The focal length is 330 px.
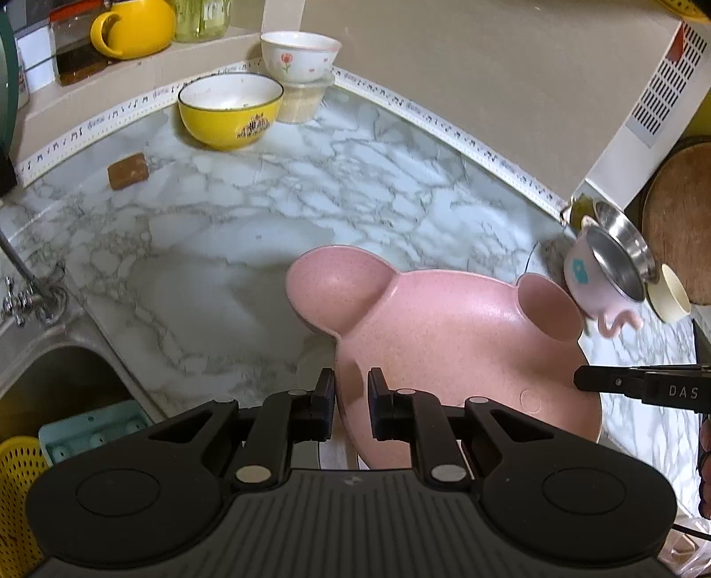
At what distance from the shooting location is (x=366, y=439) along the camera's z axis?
14.4 cm

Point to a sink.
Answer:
(57, 382)

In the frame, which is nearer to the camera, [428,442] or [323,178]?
[428,442]

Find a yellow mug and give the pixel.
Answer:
(132, 24)

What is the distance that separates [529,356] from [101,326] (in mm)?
334

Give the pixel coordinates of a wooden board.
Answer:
(685, 213)

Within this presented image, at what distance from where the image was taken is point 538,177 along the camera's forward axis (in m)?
0.373

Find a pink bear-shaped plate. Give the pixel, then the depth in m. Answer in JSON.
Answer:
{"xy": [449, 351], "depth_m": 0.191}

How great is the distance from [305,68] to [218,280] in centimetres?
29.5

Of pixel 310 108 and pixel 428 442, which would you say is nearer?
pixel 428 442

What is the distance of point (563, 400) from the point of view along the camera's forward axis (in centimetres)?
18.3

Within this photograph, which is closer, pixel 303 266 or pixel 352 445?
pixel 352 445

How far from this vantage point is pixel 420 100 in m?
0.406

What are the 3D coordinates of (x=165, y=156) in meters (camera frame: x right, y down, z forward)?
(-0.237, -0.167, 0.348)

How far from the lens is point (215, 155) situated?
36.5cm

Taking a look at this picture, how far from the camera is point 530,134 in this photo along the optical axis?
0.344 m

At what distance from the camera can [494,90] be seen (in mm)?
337

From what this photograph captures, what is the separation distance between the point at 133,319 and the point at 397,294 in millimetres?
213

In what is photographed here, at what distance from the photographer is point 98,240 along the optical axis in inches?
10.31

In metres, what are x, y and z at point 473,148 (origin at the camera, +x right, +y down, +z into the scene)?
(0.158, -0.188, 0.402)

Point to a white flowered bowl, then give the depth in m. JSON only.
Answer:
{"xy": [299, 55], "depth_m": 0.339}

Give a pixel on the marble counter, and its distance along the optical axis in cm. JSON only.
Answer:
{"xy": [310, 190], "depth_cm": 36.3}

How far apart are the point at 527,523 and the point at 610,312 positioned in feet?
1.287
